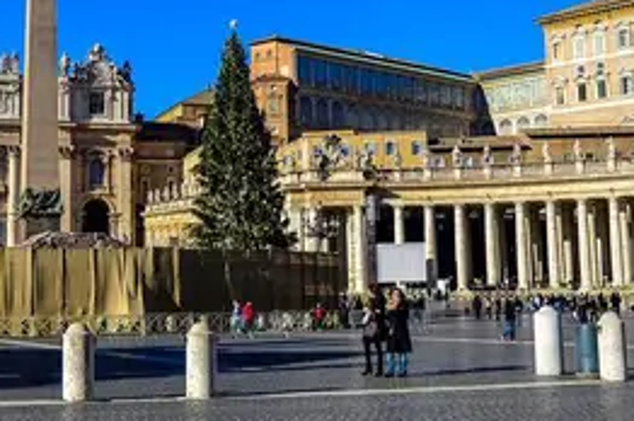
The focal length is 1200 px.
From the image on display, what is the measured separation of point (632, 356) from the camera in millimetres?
23347

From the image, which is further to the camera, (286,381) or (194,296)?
(194,296)

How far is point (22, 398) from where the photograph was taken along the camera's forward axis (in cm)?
1640

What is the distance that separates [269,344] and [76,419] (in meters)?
17.0

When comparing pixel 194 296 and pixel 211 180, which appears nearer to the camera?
pixel 194 296

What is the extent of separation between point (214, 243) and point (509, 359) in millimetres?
29385

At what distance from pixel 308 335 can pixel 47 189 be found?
899cm

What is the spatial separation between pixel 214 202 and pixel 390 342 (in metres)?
34.6

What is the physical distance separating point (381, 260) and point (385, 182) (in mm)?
27338

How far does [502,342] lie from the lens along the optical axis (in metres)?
31.0

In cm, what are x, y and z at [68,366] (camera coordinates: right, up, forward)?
(-327, -205, 1585)

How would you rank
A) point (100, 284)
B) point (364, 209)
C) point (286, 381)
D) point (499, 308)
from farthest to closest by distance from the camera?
1. point (364, 209)
2. point (499, 308)
3. point (100, 284)
4. point (286, 381)

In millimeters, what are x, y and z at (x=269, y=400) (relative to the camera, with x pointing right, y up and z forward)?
(-628, -2474, 15950)

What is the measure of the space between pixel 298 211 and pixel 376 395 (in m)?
53.2

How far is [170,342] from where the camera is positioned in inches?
1232

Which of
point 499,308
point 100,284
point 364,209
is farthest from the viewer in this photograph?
point 364,209

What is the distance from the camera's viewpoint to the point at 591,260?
69.0 metres

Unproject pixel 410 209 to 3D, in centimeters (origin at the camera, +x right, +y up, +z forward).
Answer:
(550, 10, 7208)

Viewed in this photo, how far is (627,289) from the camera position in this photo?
2401 inches

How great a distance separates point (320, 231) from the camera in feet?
168

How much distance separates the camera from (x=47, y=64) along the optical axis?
1360 inches

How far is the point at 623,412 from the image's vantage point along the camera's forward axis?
45.3 ft

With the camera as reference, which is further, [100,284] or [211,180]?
[211,180]
